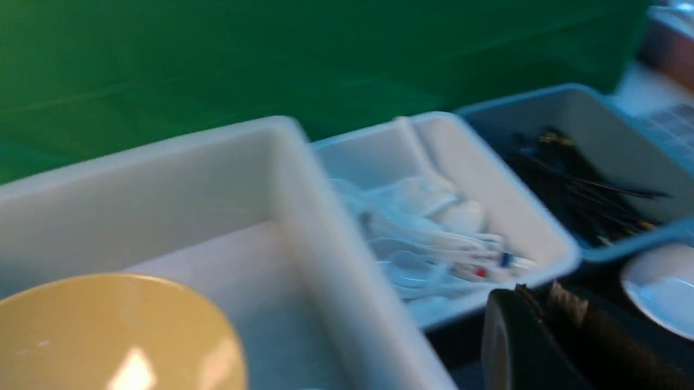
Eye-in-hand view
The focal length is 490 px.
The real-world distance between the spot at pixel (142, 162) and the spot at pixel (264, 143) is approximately 13 cm.
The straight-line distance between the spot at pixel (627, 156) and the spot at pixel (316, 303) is 47 cm.
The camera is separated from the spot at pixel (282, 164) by 57 cm.
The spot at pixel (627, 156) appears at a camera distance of 68 cm.
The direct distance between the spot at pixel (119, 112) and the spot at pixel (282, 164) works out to 18 cm.
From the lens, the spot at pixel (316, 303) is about 56 cm away.
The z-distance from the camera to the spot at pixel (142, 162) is 52 cm.
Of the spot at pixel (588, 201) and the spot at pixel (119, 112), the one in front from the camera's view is the spot at pixel (119, 112).
